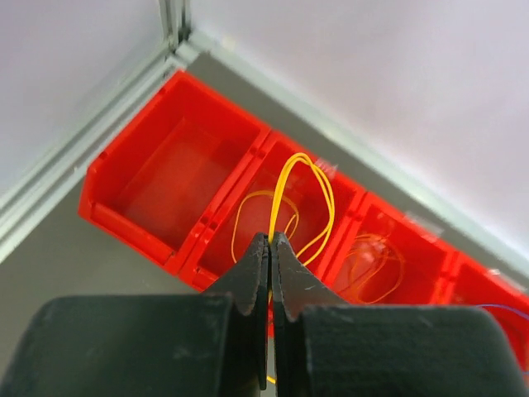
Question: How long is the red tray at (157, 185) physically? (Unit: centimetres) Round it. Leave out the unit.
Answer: 18

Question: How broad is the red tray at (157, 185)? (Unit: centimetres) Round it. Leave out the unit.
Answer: 12

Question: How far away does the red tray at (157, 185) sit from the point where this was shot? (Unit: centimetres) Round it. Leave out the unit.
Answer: 38

